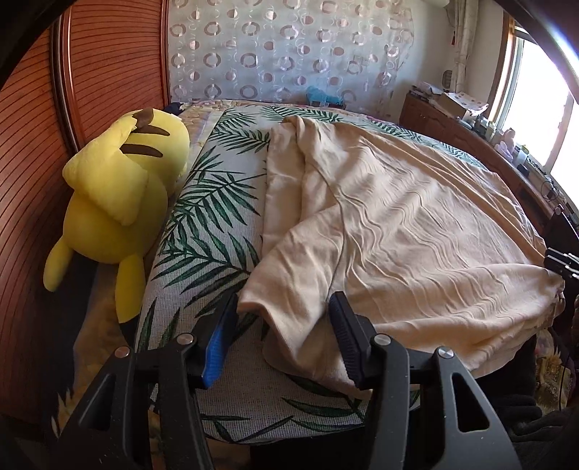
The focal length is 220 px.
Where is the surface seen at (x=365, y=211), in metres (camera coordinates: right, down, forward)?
(0.064, -0.026, 0.167)

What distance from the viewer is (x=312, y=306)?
0.108m

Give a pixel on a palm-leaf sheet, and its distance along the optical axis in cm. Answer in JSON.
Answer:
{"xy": [214, 217], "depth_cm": 16.7}

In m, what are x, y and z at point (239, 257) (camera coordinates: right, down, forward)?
(-0.030, 0.009, 0.147)

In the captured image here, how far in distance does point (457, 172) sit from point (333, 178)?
281 mm

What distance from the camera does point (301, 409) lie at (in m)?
0.089

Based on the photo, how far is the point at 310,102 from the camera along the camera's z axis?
5.522 feet

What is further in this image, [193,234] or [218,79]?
[218,79]

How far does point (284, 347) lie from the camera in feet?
0.312

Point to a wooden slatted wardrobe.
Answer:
(33, 163)

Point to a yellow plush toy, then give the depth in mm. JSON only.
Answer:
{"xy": [123, 195], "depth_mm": 271}

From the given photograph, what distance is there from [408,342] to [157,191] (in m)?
0.440

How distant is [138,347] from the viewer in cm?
9.9

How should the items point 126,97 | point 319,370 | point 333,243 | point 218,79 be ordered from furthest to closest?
point 218,79 > point 126,97 > point 333,243 > point 319,370

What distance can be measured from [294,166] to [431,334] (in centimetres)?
18.9

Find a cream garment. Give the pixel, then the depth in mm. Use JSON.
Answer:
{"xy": [398, 224], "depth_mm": 171}

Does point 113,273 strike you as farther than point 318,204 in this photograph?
Yes

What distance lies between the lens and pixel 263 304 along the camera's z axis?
0.101 metres

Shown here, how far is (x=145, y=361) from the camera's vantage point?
6.3 cm

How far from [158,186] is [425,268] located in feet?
1.457

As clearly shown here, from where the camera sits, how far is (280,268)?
4.58 inches
